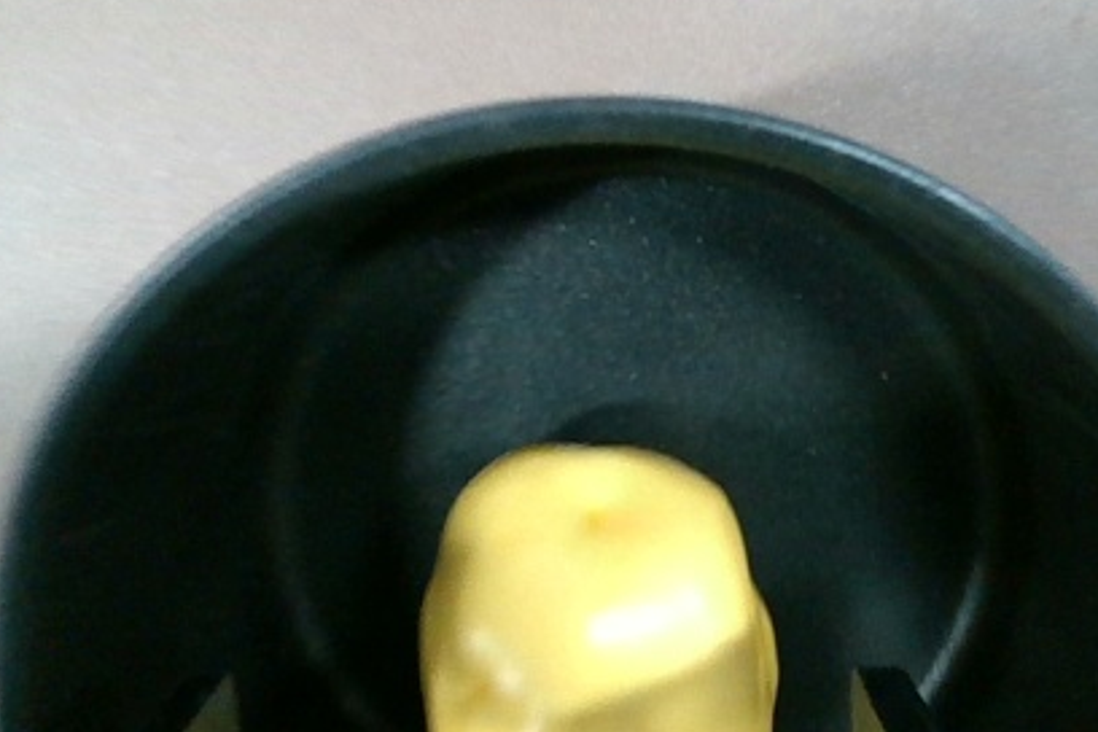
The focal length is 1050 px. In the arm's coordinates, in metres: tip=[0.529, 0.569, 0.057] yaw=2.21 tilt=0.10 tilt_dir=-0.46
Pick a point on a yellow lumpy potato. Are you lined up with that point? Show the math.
Yellow lumpy potato: pixel (596, 717)
Where the gripper would land: (552, 666)
Gap right in the picture: about 0.008 m
Gap up in the picture: about -0.008 m
Picture right, in the arm's axes = (cos(yaw), sin(yaw)) = (cos(2.21), sin(2.21)) = (-0.597, 0.803)
Picture up, in the arm's axes = (-sin(yaw), cos(yaw)) = (-0.803, -0.597)
Move = gap right * picture right + gap up * picture up = 0.008 * (-0.597, 0.803) + (-0.008) * (-0.803, -0.597) = (0.002, 0.011) m
Goal = tip + move = (0.529, 0.569) + (0.002, 0.011) = (0.531, 0.580) m
Distance to move = sqrt(0.002^2 + 0.011^2) = 0.011 m
Lined up (within 0.02 m)? 0.011 < 0.02, so yes
